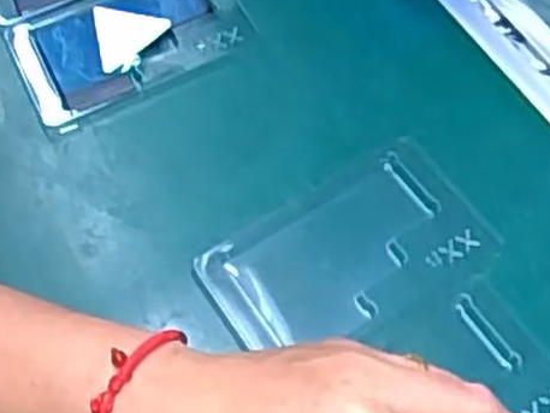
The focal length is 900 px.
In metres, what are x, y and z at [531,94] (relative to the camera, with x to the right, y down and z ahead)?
(0.135, -0.060, 0.498)

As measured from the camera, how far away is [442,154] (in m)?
0.46

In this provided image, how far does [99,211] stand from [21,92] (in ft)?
0.28

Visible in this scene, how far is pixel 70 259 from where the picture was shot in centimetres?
44.0

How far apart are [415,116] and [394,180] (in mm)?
36

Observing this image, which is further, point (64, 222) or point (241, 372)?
point (64, 222)

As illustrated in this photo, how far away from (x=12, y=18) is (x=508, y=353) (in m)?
0.31

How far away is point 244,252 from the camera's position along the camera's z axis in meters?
0.44

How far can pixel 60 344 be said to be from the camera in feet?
1.16

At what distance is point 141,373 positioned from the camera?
341mm

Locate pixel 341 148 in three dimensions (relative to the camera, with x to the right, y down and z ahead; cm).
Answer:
(3.3, -2.9, 46.2)

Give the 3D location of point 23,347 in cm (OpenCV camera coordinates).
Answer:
(-10.0, 5.6, 35.5)

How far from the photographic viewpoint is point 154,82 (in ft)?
1.57

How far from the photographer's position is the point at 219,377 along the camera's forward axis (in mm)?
341

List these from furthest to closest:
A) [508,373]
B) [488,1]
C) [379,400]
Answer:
[488,1] > [508,373] > [379,400]

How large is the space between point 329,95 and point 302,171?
4.7 centimetres

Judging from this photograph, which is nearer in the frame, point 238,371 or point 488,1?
point 238,371

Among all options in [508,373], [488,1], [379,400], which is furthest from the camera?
[488,1]

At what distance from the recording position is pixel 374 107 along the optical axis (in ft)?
1.54

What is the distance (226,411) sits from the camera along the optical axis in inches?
12.85

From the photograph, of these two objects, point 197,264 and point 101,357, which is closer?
point 101,357

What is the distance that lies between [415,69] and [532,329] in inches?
5.71

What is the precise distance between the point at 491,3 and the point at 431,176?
0.434 feet
